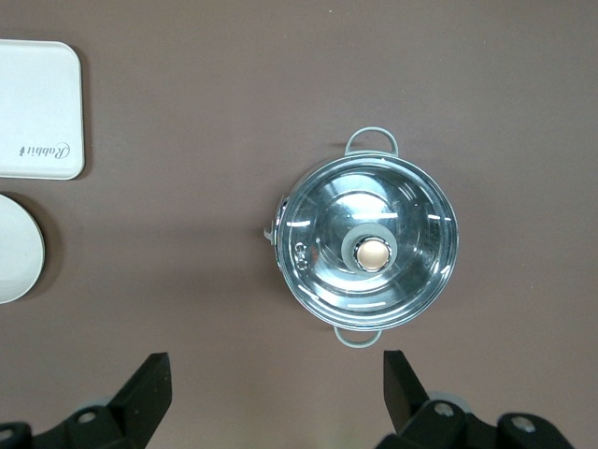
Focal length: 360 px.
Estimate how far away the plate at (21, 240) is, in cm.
64.7
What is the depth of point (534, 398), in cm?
63.9
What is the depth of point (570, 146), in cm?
57.9
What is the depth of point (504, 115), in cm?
57.6
